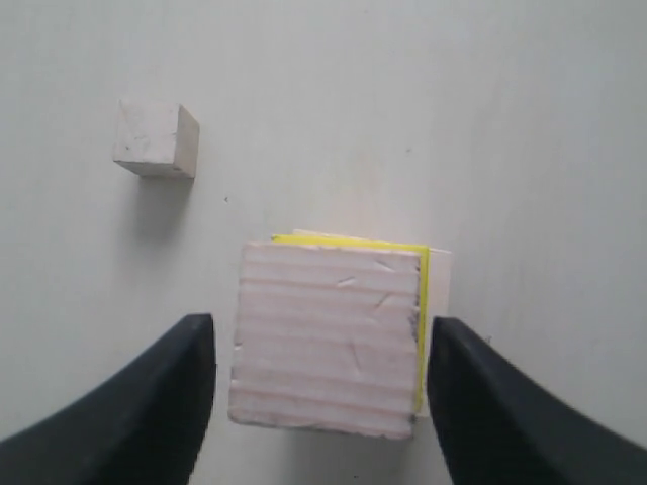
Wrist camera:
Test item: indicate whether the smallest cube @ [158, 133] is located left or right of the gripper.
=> left
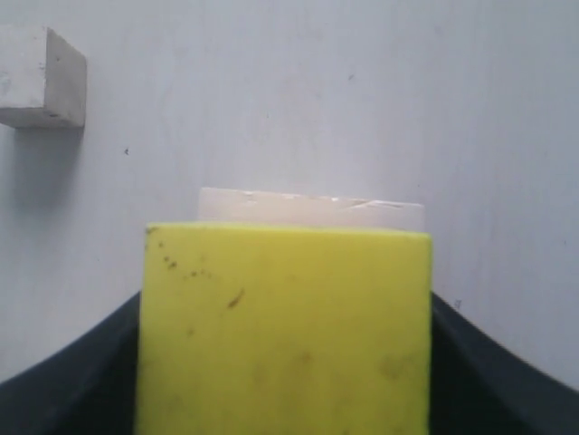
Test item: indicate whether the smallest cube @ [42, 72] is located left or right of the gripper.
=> left
